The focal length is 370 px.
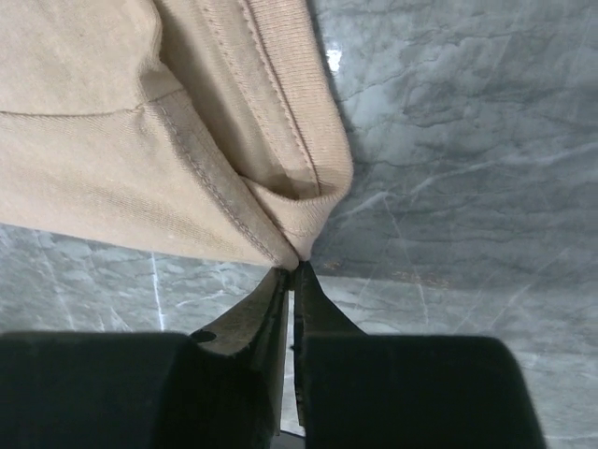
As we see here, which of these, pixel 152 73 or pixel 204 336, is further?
pixel 152 73

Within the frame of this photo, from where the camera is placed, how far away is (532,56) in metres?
0.079

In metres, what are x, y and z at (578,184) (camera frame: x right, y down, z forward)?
(0.071, -0.010, 0.094)

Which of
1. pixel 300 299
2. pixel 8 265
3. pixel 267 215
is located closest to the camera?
pixel 300 299

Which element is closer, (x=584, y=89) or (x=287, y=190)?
(x=584, y=89)

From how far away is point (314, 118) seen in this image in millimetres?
101

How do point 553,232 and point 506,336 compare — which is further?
point 506,336

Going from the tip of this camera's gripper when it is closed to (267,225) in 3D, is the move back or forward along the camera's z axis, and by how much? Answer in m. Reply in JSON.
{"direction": "back", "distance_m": 0.024}

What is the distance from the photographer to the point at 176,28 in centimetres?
9.6

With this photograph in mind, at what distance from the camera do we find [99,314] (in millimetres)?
260

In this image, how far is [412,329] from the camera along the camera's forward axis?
15.8 cm

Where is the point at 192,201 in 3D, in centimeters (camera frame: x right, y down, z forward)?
(-4.0, -0.7, 12.8)

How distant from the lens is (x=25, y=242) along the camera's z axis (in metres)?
0.218

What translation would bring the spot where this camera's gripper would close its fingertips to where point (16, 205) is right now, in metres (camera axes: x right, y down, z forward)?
(-0.133, -0.027, 0.024)

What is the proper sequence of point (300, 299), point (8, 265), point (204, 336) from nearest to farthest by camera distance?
point (204, 336) → point (300, 299) → point (8, 265)

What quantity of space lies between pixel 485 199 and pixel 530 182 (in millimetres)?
12

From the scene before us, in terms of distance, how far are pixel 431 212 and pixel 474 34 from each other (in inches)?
2.05

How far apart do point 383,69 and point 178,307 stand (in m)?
0.177

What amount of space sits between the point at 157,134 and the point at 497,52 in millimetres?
94

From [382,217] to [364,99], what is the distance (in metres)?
0.041

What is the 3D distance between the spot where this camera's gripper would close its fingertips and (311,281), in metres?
0.033

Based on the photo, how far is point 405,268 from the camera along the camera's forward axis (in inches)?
5.30

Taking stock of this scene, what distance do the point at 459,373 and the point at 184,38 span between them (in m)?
0.101

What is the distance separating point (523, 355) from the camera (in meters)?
0.148

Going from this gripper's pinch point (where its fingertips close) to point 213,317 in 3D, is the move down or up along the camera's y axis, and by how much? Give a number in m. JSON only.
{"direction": "down", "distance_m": 0.035}

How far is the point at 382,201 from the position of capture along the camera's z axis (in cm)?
11.7

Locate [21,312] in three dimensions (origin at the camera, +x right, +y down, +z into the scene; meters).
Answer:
(-0.247, 0.078, 0.315)
